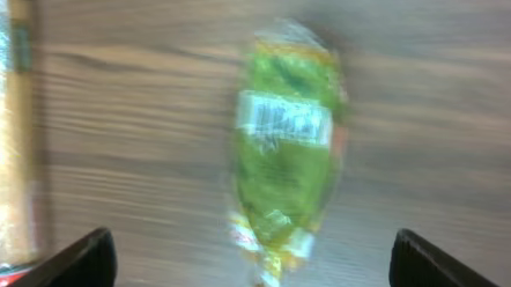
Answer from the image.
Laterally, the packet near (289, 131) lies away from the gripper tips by 1.8 cm to the right.
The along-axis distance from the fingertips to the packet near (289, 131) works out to 8.7 cm.
